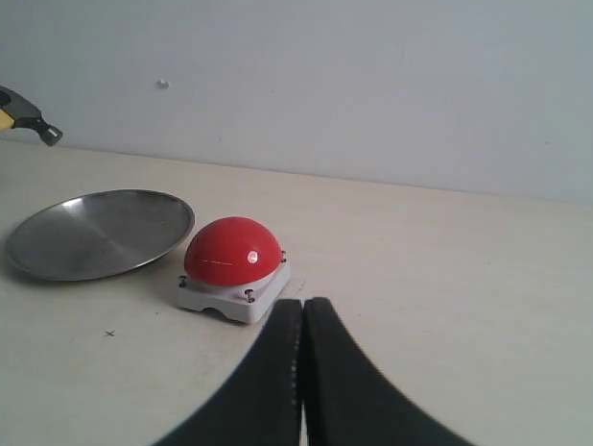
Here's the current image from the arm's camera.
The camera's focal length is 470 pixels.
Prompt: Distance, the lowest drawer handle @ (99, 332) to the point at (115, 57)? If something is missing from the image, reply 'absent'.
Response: absent

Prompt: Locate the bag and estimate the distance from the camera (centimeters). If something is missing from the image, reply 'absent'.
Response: absent

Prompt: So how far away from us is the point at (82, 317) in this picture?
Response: Around 44.7 cm

